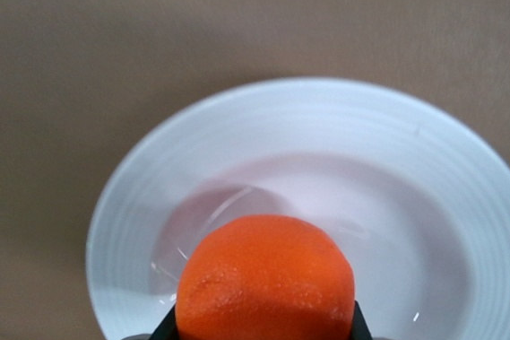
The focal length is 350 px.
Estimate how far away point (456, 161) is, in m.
0.15
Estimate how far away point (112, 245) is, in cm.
16.6
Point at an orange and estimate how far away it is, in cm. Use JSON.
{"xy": [264, 300], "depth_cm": 11.4}
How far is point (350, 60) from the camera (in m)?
0.16
